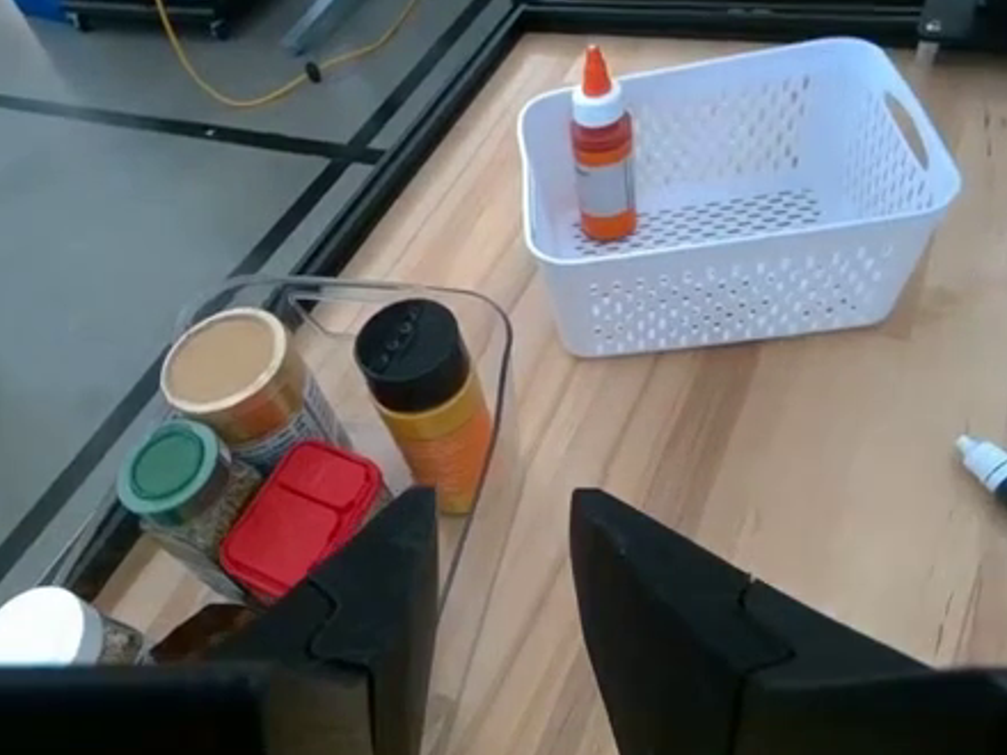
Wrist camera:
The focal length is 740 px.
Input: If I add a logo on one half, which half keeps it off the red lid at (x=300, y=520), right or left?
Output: Right.
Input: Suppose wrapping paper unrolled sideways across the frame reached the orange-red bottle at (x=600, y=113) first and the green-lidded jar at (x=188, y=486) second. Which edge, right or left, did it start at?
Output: Right.
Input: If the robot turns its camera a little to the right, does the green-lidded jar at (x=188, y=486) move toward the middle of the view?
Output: No.
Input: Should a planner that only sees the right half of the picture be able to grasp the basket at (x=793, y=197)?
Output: Yes.
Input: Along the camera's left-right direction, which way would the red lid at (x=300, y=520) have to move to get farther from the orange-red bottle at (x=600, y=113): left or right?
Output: Left.
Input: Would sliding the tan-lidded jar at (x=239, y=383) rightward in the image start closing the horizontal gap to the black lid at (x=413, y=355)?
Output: Yes.
